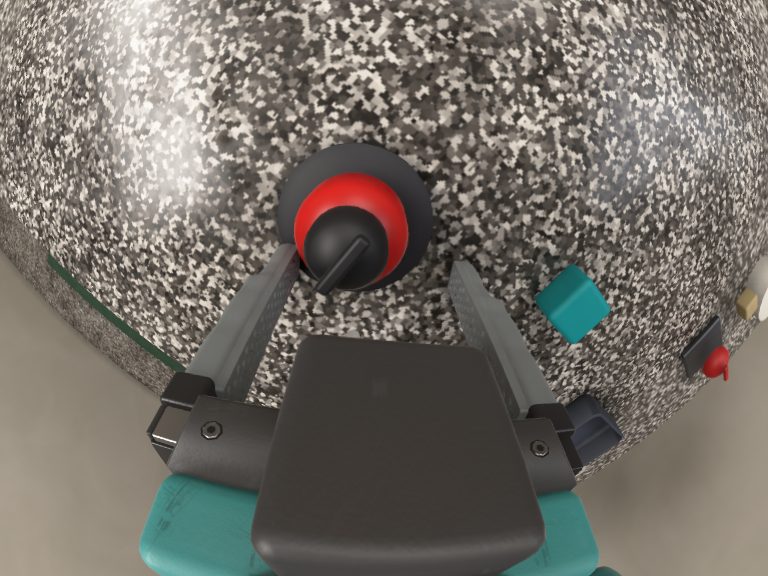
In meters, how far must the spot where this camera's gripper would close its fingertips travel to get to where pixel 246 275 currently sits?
0.078

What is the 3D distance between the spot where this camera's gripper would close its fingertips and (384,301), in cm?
2.8

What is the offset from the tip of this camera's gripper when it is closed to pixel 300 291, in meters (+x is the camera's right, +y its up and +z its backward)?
(-0.045, -0.013, -0.017)

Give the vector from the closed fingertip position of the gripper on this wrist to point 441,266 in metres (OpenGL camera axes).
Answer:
(0.036, 0.001, -0.009)

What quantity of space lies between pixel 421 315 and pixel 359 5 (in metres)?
0.174

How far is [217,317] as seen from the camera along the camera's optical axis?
195mm

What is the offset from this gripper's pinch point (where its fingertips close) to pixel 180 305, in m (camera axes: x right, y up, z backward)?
(-0.135, -0.023, -0.022)

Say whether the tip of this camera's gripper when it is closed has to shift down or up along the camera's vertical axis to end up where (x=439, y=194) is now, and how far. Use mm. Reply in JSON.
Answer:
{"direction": "up", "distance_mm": 36}

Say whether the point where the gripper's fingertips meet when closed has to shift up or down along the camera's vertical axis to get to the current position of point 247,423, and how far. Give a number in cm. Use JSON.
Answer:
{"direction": "down", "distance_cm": 3.8}

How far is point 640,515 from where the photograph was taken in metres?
0.631

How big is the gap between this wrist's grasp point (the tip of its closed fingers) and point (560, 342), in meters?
0.146

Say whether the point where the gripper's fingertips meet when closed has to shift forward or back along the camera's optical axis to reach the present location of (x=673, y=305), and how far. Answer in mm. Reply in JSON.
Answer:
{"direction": "forward", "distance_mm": 24}

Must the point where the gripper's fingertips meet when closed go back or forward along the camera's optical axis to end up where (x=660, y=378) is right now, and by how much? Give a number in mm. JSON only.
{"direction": "forward", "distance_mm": 68}

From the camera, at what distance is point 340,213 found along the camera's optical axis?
0.116 meters

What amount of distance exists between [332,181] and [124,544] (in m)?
1.595

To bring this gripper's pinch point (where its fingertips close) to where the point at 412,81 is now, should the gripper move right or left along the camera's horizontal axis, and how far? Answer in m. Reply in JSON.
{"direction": "right", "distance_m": 0.018}

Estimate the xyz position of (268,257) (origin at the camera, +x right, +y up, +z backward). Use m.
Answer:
(-0.065, 0.017, -0.174)

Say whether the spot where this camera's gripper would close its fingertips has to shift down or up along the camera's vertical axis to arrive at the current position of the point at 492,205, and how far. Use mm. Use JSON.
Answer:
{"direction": "up", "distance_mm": 32}

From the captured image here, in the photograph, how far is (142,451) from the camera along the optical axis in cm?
106.7
